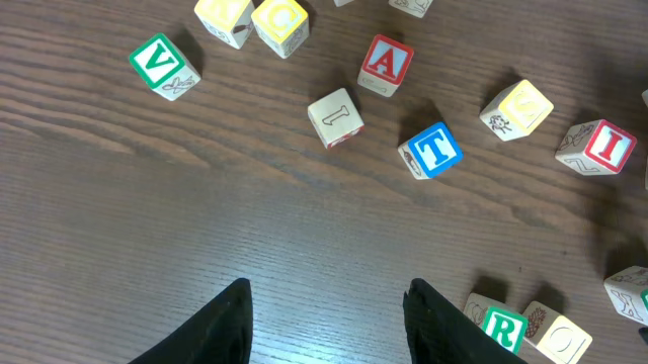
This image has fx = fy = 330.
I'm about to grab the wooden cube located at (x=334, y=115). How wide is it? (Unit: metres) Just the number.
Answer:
0.031
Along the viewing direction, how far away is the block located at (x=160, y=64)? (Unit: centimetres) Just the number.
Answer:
22.5
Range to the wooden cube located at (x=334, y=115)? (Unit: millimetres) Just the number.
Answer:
226
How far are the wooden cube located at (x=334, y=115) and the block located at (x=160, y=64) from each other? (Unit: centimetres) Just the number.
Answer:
12.5
